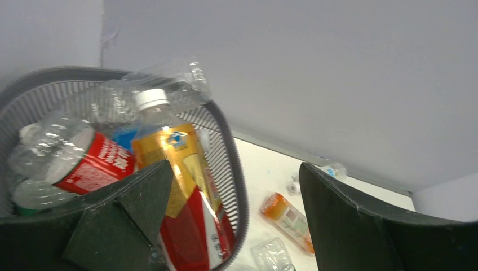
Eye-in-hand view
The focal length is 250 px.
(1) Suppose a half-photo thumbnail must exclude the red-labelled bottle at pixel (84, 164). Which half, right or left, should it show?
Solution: right
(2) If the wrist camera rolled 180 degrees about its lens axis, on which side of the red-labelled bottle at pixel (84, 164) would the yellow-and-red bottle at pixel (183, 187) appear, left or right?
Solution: left
